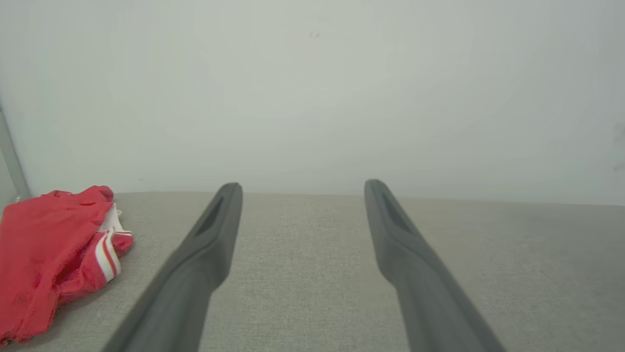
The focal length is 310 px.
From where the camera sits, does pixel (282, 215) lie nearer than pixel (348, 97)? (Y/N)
Y
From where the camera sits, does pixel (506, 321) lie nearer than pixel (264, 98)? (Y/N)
Y
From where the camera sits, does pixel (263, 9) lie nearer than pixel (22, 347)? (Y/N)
N
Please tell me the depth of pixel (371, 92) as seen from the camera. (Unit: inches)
The range from the camera to pixel (371, 92) is 24.7 in.
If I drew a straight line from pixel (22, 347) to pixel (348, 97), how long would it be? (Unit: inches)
The actual distance between pixel (22, 347) and pixel (348, 97) is close to 22.8 in.
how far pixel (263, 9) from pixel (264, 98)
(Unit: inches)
Measured in 3D, the distance from pixel (263, 9) to pixel (264, 98) is 6.5 in.
